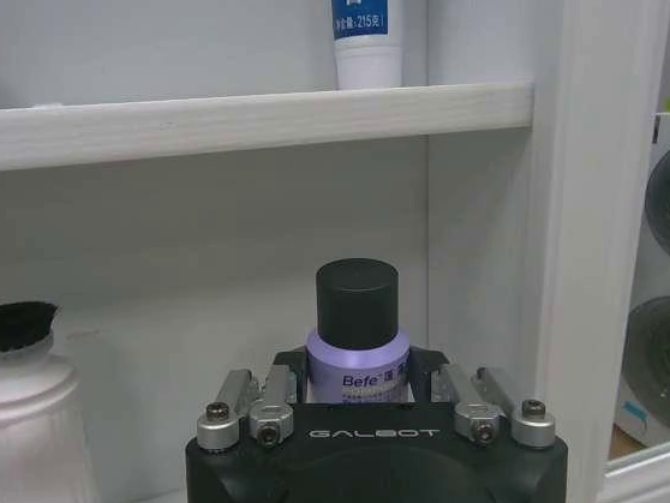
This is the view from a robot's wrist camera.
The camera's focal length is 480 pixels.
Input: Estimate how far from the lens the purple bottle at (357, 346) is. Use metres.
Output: about 0.186 metres
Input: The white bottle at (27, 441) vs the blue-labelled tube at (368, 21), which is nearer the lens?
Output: the white bottle
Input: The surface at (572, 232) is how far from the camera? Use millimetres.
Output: about 178 millimetres
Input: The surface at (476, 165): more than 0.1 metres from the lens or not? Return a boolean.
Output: true
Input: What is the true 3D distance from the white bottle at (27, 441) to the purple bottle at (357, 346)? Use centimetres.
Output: about 13.2 centimetres
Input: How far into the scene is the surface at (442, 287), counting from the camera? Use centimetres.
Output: about 27.8 centimetres
